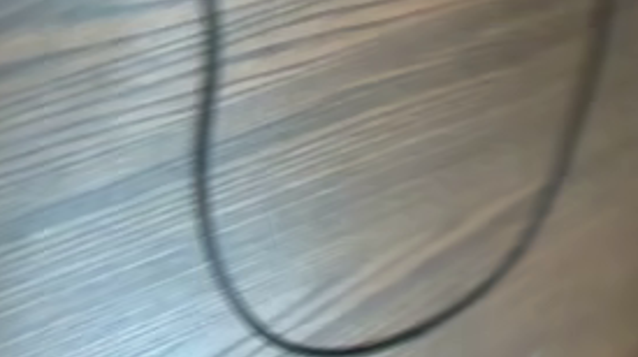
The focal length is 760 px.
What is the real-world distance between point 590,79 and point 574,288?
133mm

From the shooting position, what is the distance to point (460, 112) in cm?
38.9

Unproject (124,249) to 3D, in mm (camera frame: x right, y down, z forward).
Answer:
(-86, 31, 341)

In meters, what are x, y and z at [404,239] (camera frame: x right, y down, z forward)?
(0.046, 0.032, 0.401)

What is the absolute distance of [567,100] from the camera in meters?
0.416

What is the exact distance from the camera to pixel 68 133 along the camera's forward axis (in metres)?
0.314

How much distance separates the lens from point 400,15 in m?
0.357

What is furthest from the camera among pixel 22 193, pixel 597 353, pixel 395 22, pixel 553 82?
pixel 597 353

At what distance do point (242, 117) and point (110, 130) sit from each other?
58mm

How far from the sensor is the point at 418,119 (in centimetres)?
38.0

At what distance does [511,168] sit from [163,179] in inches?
7.56

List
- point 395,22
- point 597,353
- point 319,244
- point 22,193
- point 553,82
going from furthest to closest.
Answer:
point 597,353 → point 553,82 → point 319,244 → point 395,22 → point 22,193

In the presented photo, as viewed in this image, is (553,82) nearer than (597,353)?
Yes

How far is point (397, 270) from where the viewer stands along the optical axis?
40.6cm

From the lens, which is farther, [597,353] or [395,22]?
[597,353]

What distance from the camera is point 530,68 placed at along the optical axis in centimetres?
39.8

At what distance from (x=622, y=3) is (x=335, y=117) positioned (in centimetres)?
18.1

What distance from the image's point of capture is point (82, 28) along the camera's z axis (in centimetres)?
30.3

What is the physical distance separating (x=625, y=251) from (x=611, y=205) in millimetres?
38

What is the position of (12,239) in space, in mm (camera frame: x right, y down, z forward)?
(-128, 25, 320)

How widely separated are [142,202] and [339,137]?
3.84 inches

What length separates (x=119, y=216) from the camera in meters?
0.335

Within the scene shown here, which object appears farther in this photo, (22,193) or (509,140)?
(509,140)
